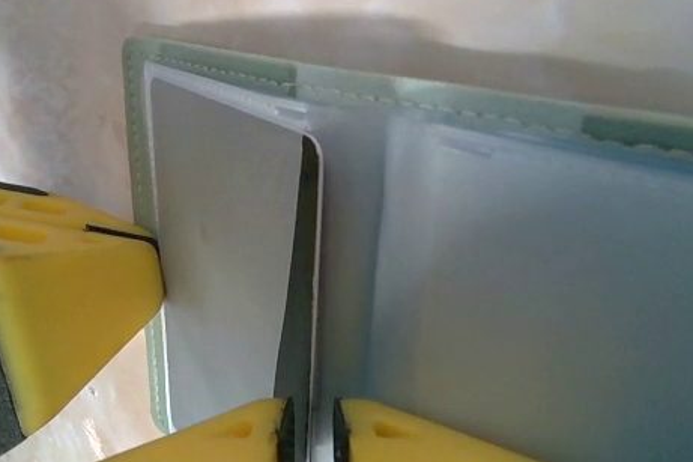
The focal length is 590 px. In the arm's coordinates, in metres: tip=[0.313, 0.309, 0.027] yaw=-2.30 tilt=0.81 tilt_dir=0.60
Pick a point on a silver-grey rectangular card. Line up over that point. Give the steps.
Silver-grey rectangular card: pixel (227, 229)
Spot straight below the gripper: (358, 400)
Error right in the picture ≈ -0.034 m
Error up in the picture ≈ 0.022 m
Picture right, in the arm's axes = (cos(yaw), sin(yaw)) = (cos(-2.30), sin(-2.30)) = (-0.666, -0.746)
Picture up, in the arm's axes = (-sin(yaw), cos(yaw)) = (0.746, -0.666)
Move = error right * picture right + error up * picture up = -0.034 * (-0.666, -0.746) + 0.022 * (0.746, -0.666) = (0.039, 0.011) m
New position = tip + move = (0.313, 0.309) + (0.039, 0.011) = (0.352, 0.320) m
Length of the move = sqrt(0.039^2 + 0.011^2) = 0.041 m
Lined up before moving (within 0.02 m)? 0.041 >= 0.02, so no
